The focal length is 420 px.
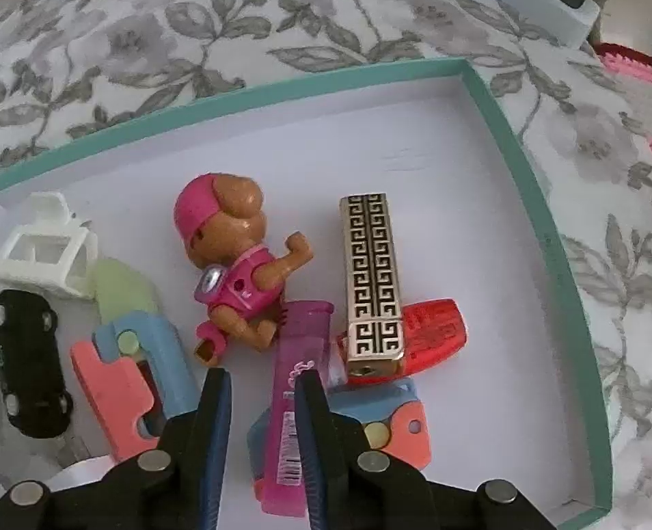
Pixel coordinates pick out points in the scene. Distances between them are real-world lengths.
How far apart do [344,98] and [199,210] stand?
0.341 feet

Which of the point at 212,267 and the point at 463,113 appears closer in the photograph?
the point at 212,267

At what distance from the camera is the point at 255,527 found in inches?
6.14

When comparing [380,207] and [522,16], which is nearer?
[380,207]

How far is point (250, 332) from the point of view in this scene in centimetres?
15.9

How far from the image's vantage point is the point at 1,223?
20.0 cm

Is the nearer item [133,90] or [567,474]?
[567,474]

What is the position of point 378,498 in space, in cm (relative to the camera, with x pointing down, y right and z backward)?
(4.3, 1.1, -7.0)

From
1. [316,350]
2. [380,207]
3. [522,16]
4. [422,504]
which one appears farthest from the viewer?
[522,16]

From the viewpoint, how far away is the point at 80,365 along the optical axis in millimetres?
157

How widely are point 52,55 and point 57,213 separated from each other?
180mm

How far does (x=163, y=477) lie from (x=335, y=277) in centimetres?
13.3

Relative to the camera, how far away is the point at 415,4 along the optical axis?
25.7cm

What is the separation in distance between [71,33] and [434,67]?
28.2 cm

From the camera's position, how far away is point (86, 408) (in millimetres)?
170

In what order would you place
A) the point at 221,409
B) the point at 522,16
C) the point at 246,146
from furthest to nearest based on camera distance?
the point at 522,16 > the point at 246,146 > the point at 221,409

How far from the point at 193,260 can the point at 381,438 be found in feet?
0.354

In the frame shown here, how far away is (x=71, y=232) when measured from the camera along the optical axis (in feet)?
0.570

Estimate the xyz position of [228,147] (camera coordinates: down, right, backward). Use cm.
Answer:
(-6.3, -5.1, -21.4)

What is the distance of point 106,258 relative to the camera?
0.600ft

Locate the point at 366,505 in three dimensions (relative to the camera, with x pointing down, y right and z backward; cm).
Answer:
(4.5, 0.9, -6.9)

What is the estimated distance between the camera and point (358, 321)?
0.493ft

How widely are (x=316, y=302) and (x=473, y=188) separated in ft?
0.355
